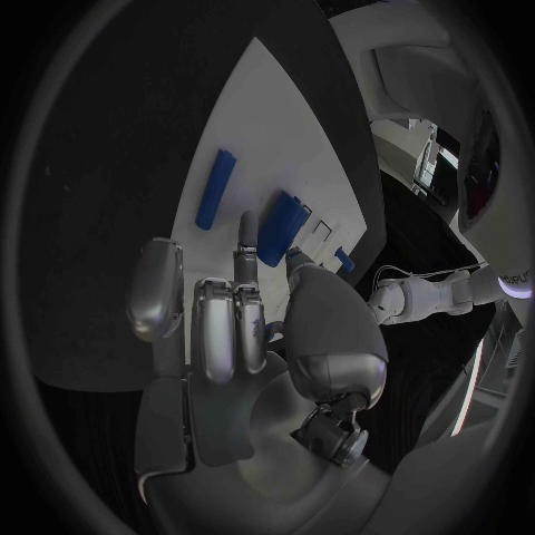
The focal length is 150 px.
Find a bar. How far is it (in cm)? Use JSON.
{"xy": [214, 203], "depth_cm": 10.5}
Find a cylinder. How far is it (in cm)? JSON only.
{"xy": [279, 229], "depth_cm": 14.1}
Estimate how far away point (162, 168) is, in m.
0.082
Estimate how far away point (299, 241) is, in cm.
18.6
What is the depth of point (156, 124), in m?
0.064
